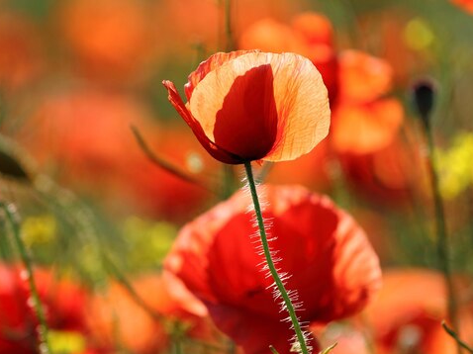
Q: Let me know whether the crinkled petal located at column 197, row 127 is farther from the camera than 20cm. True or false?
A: true
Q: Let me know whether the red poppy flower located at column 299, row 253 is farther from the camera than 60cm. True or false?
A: false
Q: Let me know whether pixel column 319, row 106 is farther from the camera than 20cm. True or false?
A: true
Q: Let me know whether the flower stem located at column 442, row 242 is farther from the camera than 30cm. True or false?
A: true
